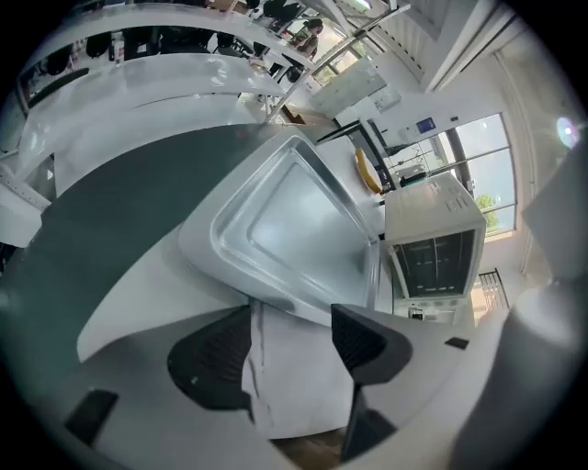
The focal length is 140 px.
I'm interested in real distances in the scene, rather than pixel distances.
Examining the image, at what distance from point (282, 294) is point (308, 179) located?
159 mm

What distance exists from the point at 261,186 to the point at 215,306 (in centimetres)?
11.9

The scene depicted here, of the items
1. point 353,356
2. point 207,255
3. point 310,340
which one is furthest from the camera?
point 310,340

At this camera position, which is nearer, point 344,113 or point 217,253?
point 217,253

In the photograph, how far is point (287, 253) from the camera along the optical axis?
14.3 cm

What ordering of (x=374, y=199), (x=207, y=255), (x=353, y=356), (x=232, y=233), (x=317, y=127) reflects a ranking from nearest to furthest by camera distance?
(x=353, y=356), (x=207, y=255), (x=232, y=233), (x=374, y=199), (x=317, y=127)

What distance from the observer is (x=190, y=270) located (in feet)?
0.282

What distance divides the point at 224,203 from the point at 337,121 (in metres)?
4.143

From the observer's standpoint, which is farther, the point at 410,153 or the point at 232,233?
the point at 410,153

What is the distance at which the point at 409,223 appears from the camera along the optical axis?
0.294m

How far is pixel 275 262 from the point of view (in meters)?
0.131

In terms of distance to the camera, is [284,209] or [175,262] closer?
[175,262]

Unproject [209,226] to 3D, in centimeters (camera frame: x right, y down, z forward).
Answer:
(-5.6, -0.8, 8.5)

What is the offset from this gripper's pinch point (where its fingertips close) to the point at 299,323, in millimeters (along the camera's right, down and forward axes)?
(-1, 38, 24)

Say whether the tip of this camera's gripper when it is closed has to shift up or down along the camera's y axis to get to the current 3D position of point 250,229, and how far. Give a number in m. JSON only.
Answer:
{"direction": "up", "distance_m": 0.062}

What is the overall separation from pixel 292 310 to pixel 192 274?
86mm

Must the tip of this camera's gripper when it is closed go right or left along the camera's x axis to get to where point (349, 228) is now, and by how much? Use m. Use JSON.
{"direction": "right", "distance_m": 0.097}

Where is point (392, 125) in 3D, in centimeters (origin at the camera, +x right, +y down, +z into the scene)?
(240.6, -270.8, 232.7)

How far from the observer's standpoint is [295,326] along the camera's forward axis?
130 millimetres

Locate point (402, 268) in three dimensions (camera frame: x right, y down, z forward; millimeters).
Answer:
(353, 97, 369)

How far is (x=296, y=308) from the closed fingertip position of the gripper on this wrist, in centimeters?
1.2

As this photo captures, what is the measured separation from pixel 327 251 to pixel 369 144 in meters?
1.414

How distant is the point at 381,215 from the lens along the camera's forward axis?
0.422 metres

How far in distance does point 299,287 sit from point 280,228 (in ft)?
0.220

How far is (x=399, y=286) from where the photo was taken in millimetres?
440

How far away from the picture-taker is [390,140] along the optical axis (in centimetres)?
257.9

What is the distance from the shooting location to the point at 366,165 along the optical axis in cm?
33.6
